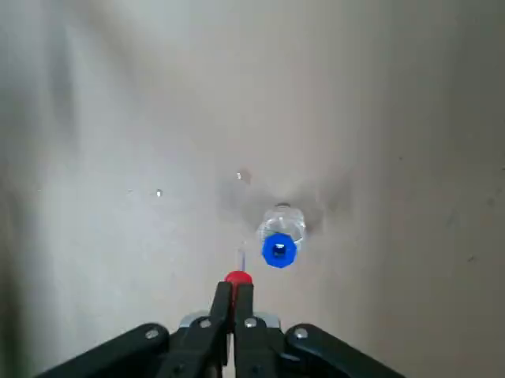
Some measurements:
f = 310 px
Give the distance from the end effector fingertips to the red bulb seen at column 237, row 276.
The gap is 0.4 inches.
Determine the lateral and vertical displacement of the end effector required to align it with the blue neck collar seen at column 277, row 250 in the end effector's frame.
It's 1.3 inches to the right and 1.1 inches down in the gripper's frame.
